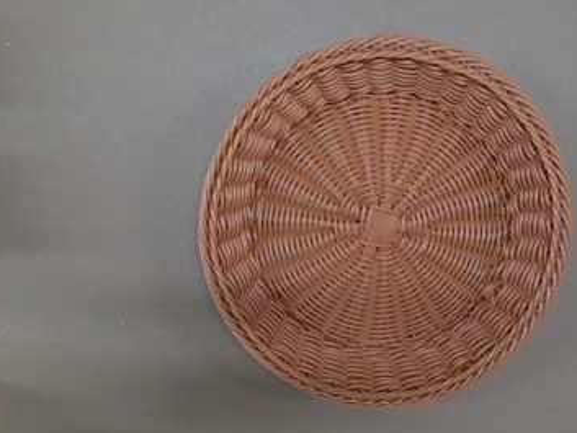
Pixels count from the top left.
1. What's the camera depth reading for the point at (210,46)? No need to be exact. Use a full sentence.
The camera depth at the point at (210,46) is 550 mm.
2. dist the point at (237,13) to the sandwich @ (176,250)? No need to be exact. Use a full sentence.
This photo doesn't show any sandwich.
